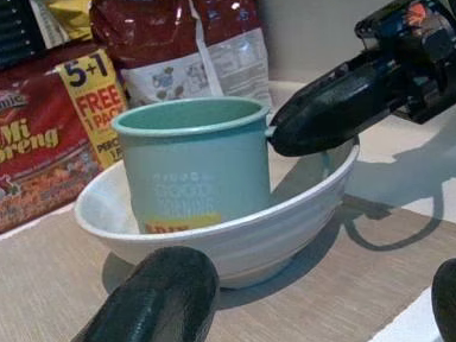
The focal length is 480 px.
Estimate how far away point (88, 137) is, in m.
0.444
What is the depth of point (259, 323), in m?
0.249
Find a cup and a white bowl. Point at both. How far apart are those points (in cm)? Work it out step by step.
Cup: at (195, 152), depth ~ 23.5 cm
White bowl: at (249, 247), depth ~ 23.0 cm
Gap in the image plane ~ 5.3 cm
Depth gap = 23.5 - 23.0 = 0.5 cm
Total distance = sqrt(gap in the image plane**2 + depth gap**2) = sqrt(5.3**2 + 0.5**2) = 5.3 cm
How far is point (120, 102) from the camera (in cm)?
45.7
